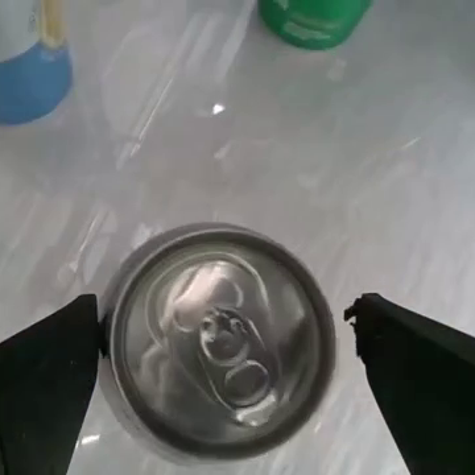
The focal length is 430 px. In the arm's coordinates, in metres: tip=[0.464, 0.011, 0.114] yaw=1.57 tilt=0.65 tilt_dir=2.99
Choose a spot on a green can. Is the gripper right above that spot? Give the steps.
Green can: pixel (313, 24)
Going straight down, the gripper lands at: (232, 311)
Gap right in the image ≈ 0.069 m
Gap up in the image ≈ 0.171 m
Image right, in the arm's axes = (cos(yaw), sin(yaw)) = (cos(1.57), sin(1.57)) = (0.001, 1.000)
Image up, in the arm's axes = (-sin(yaw), cos(yaw)) = (-1.000, 0.001)
Move = gap right × image right + gap up × image up = 0.069 × (0.001, 1.000) + 0.171 × (-1.000, 0.001) = (-0.171, 0.069) m
Target = tip + move = (0.464, 0.011) + (-0.171, 0.069) = (0.293, 0.080) m
Distance to move = √((-0.171)² + 0.069²) = 0.184 m
Lined up (within 0.02 m)? 0.184 ≥ 0.02, so no
